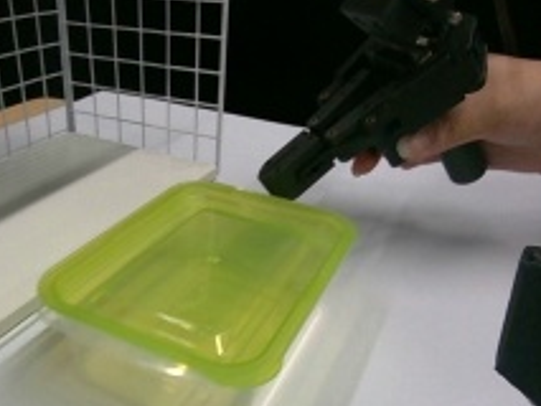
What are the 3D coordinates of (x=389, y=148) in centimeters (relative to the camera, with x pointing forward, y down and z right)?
(32.2, -2.9, 6.4)

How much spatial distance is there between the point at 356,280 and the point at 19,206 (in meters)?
0.23

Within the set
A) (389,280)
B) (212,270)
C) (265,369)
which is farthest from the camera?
(389,280)

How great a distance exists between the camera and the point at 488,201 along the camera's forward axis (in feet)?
1.58

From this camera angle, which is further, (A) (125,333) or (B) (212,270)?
(B) (212,270)

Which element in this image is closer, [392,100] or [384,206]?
[392,100]

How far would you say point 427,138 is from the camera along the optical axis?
330 millimetres

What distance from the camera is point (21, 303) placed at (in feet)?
0.88

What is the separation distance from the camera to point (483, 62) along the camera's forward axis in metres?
0.32

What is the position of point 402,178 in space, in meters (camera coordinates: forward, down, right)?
(0.507, -0.020, 0.111)

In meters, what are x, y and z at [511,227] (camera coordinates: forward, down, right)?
(0.441, 0.019, 0.174)

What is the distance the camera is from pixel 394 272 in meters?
0.36

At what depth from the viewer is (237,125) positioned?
1.939 feet

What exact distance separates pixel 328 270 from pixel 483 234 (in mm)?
203

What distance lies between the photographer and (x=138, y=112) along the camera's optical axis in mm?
591

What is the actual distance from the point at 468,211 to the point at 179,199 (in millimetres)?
247

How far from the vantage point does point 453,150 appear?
0.37 m

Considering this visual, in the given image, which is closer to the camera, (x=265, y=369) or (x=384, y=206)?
(x=265, y=369)

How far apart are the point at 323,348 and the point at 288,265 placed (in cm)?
4.8

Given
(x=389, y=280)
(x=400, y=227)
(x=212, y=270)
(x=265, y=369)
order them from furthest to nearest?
1. (x=400, y=227)
2. (x=389, y=280)
3. (x=212, y=270)
4. (x=265, y=369)

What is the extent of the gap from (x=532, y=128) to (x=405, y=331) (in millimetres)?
141

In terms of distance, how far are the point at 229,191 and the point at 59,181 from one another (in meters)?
0.16

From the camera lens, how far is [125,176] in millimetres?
422
